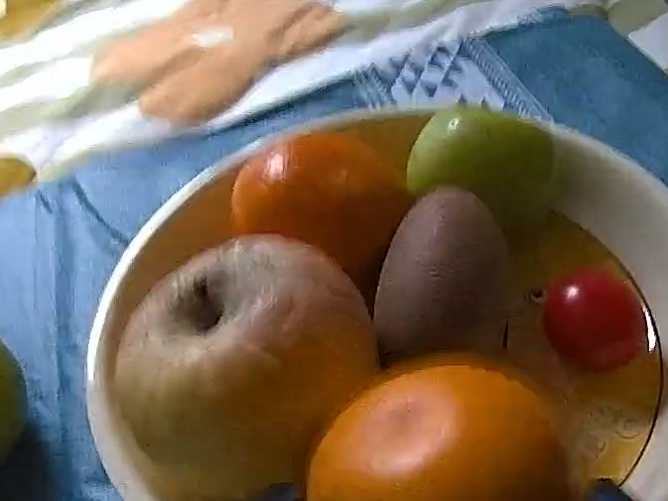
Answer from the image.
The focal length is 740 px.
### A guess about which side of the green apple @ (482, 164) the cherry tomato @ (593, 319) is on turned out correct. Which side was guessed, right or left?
Right

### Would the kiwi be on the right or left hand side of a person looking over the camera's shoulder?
Right

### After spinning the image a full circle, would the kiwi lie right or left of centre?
Right

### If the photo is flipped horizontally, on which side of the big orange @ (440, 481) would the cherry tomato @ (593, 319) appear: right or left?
Left

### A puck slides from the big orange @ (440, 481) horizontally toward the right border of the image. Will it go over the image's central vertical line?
No

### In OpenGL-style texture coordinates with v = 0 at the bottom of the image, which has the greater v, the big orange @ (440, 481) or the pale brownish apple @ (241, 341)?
The pale brownish apple

